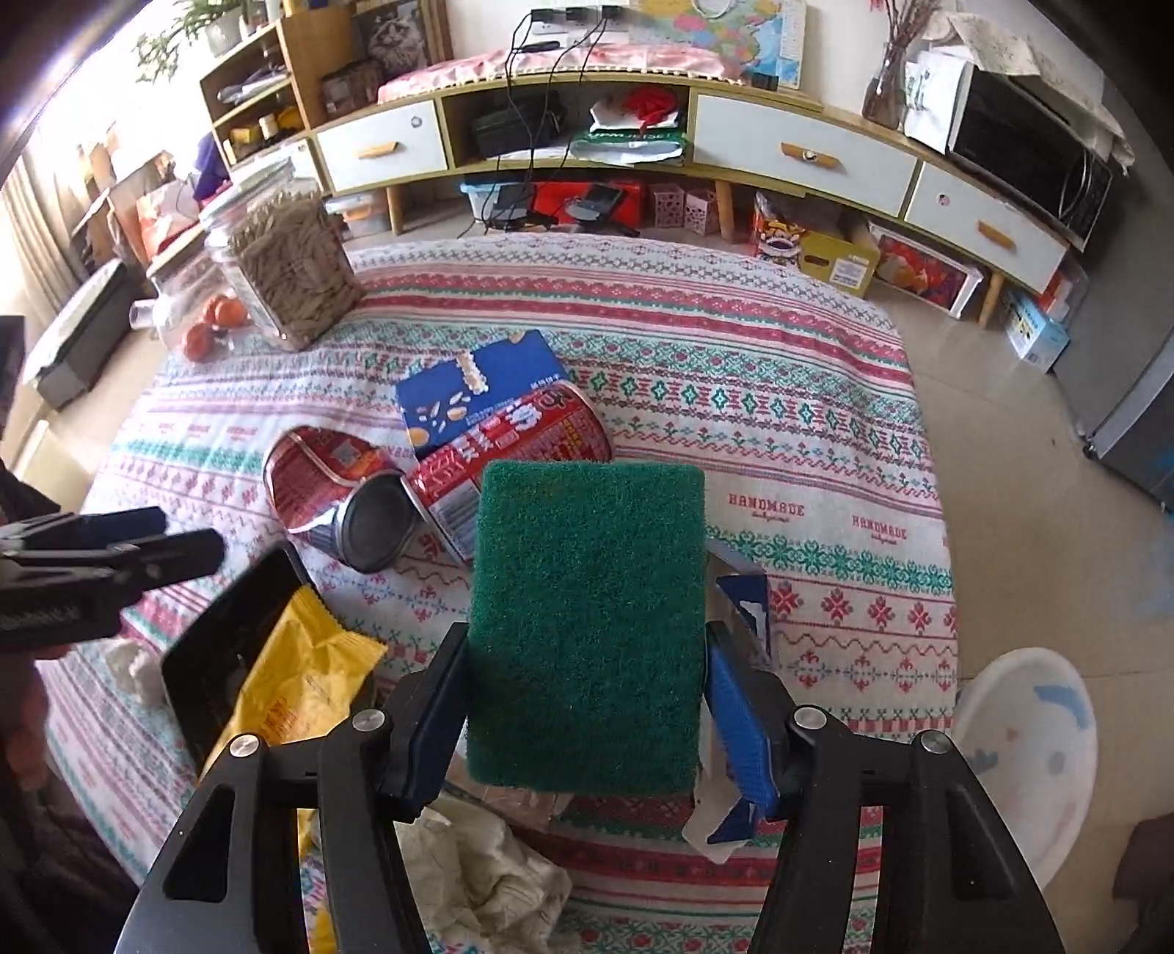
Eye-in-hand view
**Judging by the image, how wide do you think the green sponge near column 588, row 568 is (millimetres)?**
58 millimetres

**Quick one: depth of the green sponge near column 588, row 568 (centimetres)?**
10.9 centimetres

